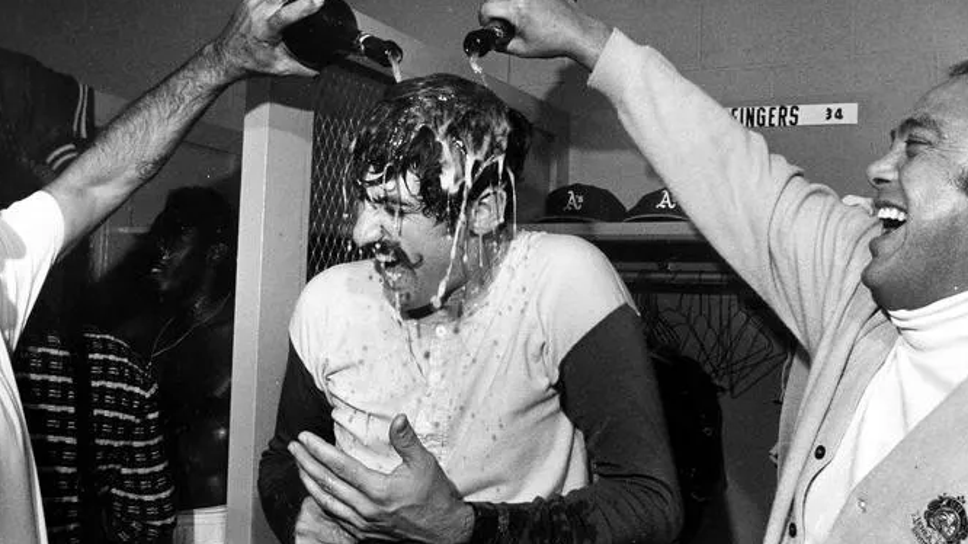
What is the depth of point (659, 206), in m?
2.31
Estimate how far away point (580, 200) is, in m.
2.39
